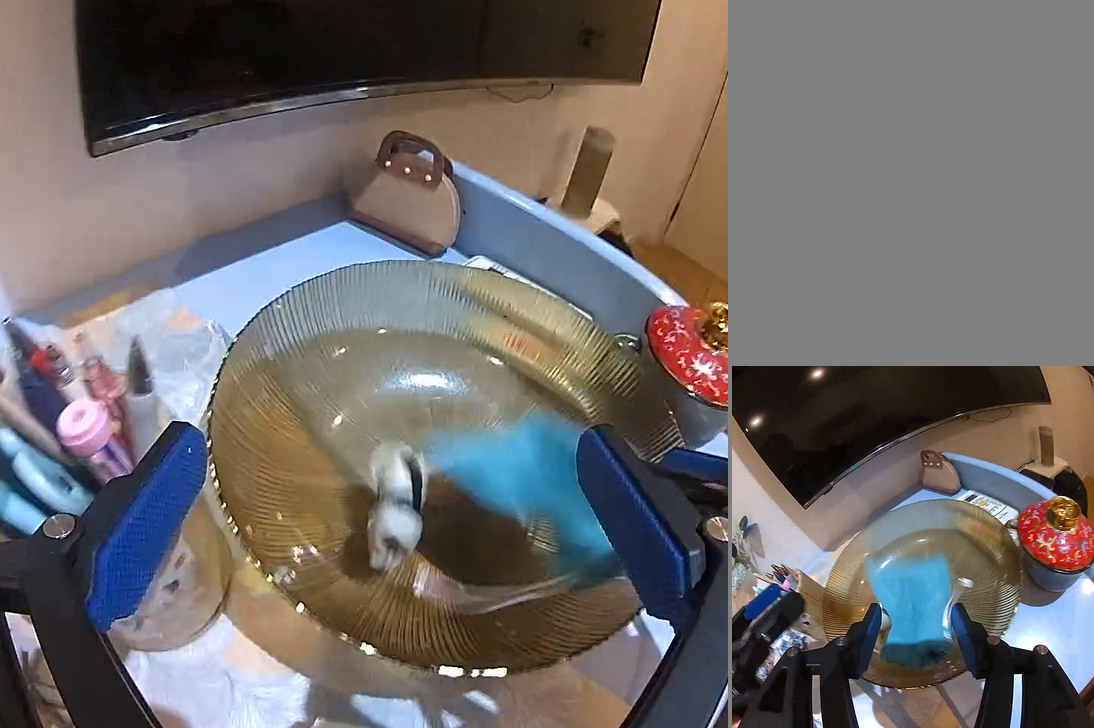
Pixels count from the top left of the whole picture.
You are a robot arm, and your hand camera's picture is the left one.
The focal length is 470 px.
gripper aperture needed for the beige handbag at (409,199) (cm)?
Somewhere near 9.9 cm.
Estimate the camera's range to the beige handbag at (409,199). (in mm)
473 mm from the camera.
